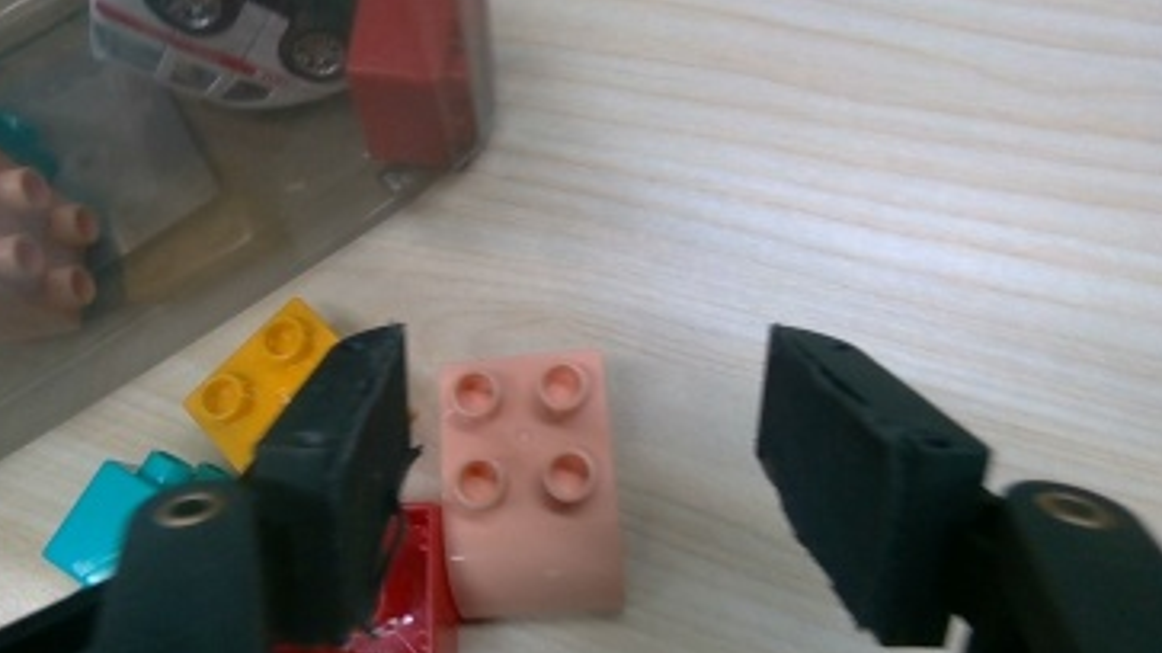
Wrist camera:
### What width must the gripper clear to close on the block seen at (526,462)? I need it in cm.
3.0 cm

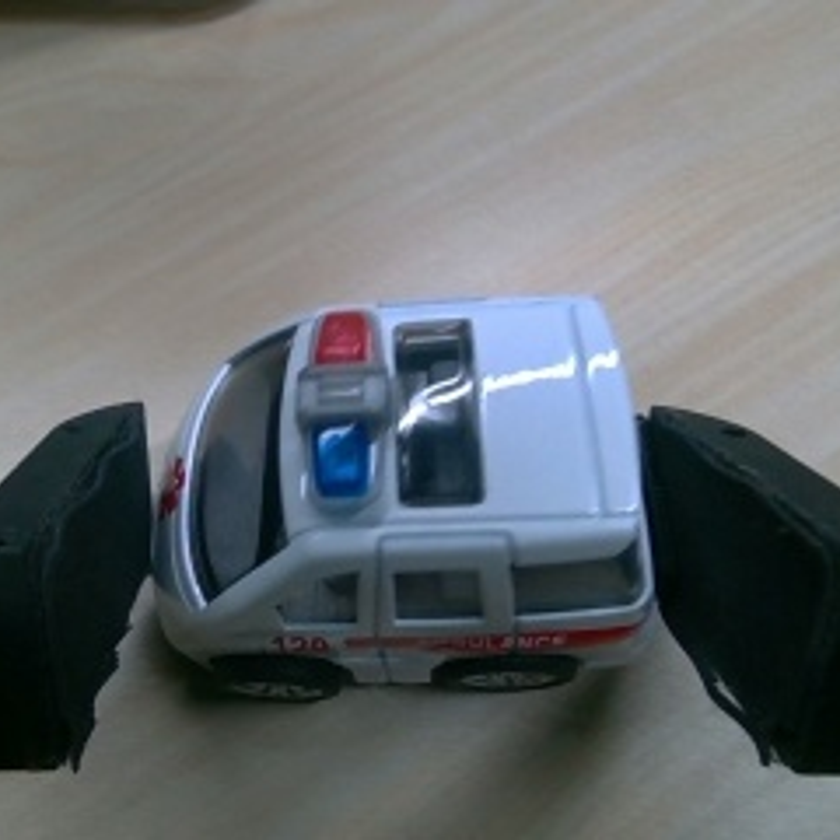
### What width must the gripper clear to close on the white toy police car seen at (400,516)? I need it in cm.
5.4 cm

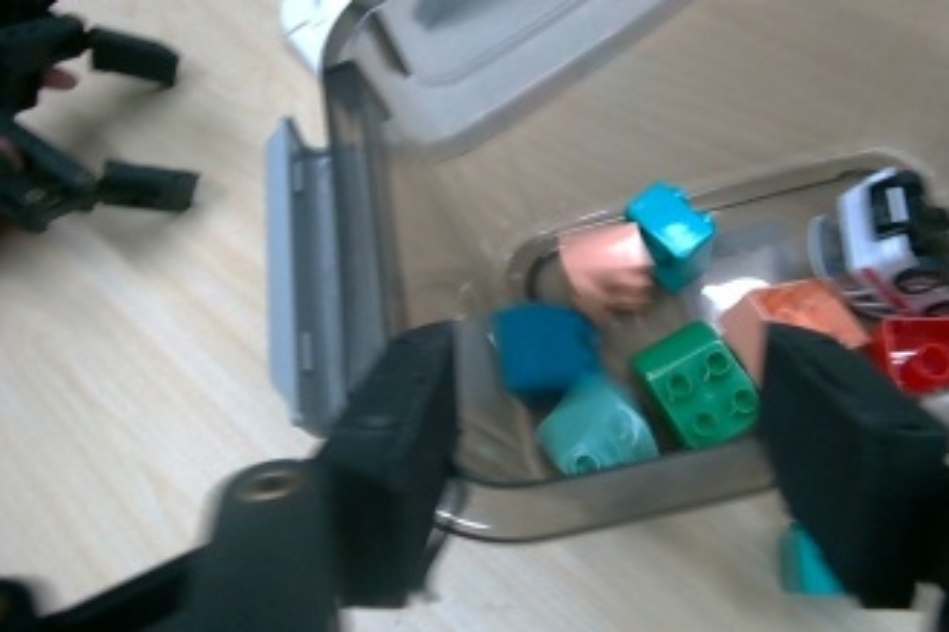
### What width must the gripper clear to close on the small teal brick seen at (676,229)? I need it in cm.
2.4 cm

